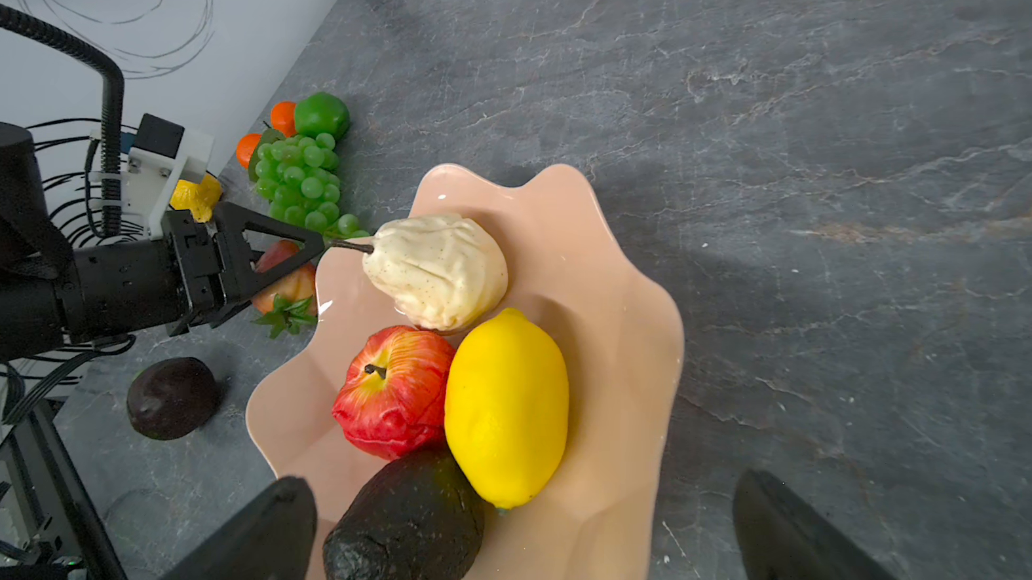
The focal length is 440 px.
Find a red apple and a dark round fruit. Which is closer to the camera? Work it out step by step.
Red apple: pixel (389, 403), depth ≈ 21.6 cm
Dark round fruit: pixel (175, 395), depth ≈ 35.5 cm
Comparison: 21.6 < 35.5
Answer: red apple
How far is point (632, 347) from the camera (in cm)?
20.3
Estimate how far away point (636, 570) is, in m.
0.150
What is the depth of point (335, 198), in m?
0.422
